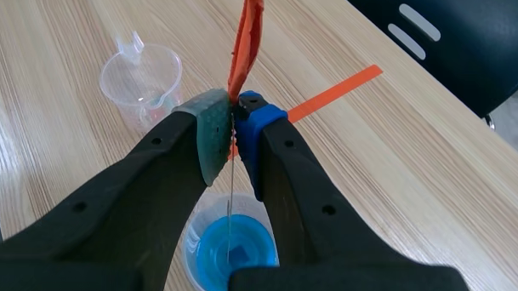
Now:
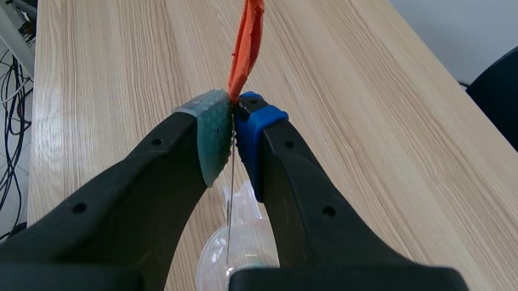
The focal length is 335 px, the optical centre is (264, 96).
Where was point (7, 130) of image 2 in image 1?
out of view
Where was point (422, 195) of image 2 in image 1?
[281, 41]
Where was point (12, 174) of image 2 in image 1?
out of view
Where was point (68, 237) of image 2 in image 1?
on the gripper
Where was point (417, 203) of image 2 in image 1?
[277, 47]
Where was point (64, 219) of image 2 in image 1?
on the gripper
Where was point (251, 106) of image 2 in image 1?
on the gripper
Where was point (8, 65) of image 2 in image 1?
out of view
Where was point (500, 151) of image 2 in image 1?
[339, 7]
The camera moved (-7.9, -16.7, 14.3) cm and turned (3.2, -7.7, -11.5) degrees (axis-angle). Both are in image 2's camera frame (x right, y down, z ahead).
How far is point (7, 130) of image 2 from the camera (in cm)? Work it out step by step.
Match in image 1: out of view, so can't triangulate
Depth by eye ≈ 128.5 cm
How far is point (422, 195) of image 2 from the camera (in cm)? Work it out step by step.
Match in image 1: (281, 41)
Lens distortion: small
Without the rotation = (281, 41) rotated by (-3.2, 7.7, 11.5) degrees = (335, 68)
Shift in y = 68 − 195 = -127 px
Pixels from centre = 68 − 96 = -28 px
Depth = (focal length × move down − pixels from centre × move ahead) / shift = (335 × (-16.7) − (-28) × 14.3) / (-127) = (-5594.5 − (-400.4)) / (-127) = -5194.1 / (-127) = 40.9 cm
